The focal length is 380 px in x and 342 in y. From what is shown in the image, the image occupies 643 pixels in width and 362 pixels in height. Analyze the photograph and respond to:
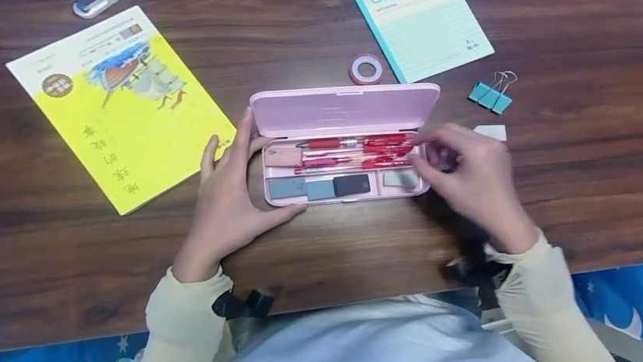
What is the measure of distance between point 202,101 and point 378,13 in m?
0.266

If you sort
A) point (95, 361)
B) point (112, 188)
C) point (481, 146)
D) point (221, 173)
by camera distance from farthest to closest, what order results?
point (95, 361), point (112, 188), point (221, 173), point (481, 146)

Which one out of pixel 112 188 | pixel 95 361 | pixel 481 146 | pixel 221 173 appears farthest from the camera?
pixel 95 361

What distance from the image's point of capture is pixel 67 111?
46.4 cm

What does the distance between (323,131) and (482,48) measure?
0.256m

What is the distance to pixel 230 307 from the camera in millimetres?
413

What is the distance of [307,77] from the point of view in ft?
1.593

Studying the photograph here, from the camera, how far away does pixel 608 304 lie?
693mm

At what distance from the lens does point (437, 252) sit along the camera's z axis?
46.6 centimetres

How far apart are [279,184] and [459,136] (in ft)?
0.710

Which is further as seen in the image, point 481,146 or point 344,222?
point 344,222

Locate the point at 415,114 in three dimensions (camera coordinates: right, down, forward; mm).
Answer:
(117, -93, 456)

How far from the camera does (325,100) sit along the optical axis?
43.8 cm

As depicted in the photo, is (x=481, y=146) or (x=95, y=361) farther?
(x=95, y=361)

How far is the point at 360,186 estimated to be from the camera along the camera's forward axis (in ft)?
1.510

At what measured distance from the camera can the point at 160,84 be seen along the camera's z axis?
47.1cm

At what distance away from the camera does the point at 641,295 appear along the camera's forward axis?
2.043ft

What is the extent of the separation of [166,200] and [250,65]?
0.214 meters

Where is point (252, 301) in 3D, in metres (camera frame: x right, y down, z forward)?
(-0.074, 0.145, 0.431)

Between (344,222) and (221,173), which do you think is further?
(344,222)

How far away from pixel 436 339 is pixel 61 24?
2.010 ft

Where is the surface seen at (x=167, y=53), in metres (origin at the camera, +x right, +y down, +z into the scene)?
(-0.193, -0.178, 0.475)

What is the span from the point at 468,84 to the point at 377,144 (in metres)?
0.160
